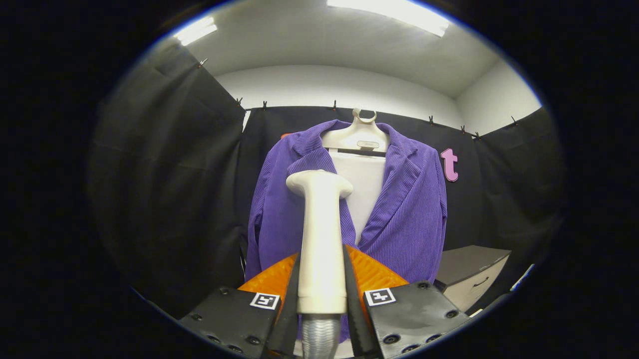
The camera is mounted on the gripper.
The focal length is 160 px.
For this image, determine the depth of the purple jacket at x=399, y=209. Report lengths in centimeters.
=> 28
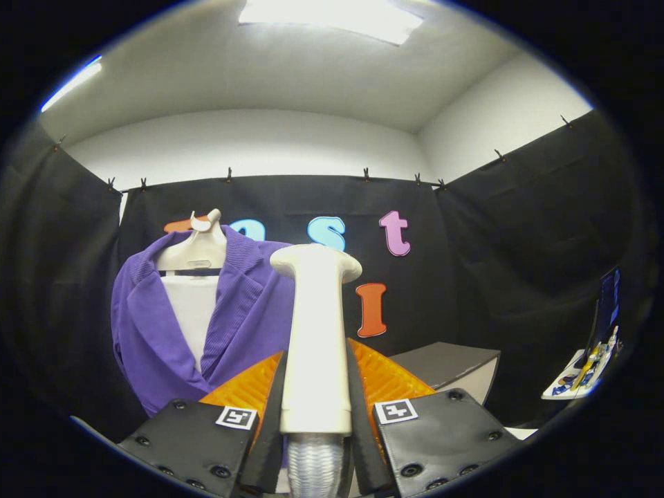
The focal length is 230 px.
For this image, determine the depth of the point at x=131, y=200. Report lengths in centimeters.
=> 98
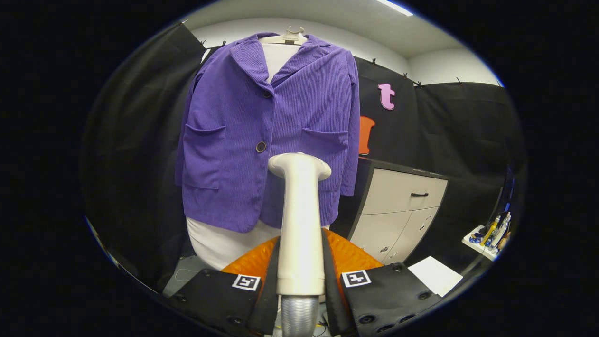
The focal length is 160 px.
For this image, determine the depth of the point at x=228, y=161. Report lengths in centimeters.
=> 29
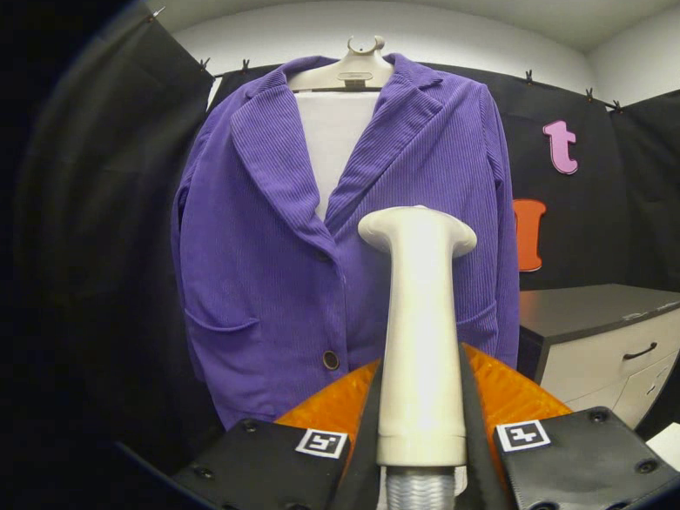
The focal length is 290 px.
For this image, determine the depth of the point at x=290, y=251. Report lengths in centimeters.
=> 29
